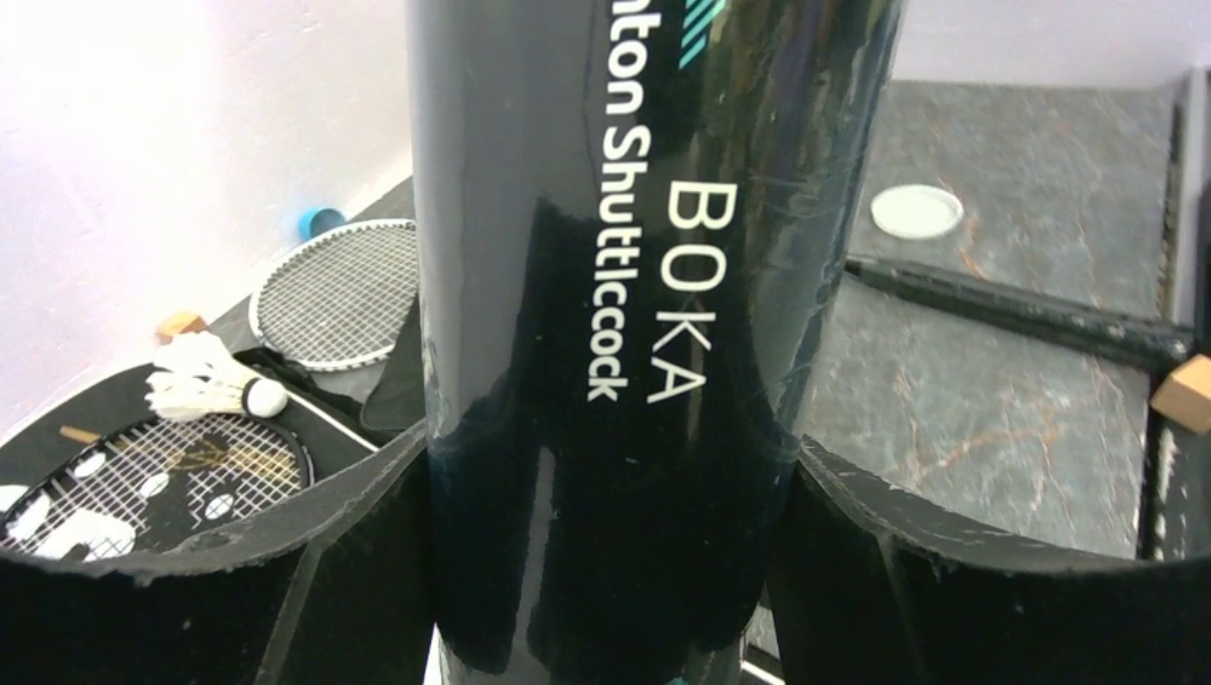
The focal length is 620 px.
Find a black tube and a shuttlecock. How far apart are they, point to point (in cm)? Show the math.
Black tube: at (624, 117), depth ≈ 6.6 cm
Shuttlecock: at (203, 384), depth ≈ 42.7 cm
Gap in the image plane ≈ 29.3 cm
Depth gap = 42.7 − 6.6 = 36.1 cm
Distance = √(gap in the image plane² + depth gap²) = √(29.3² + 36.1²) = 46.5 cm
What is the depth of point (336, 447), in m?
0.41
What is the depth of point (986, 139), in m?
0.55
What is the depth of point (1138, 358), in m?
0.35
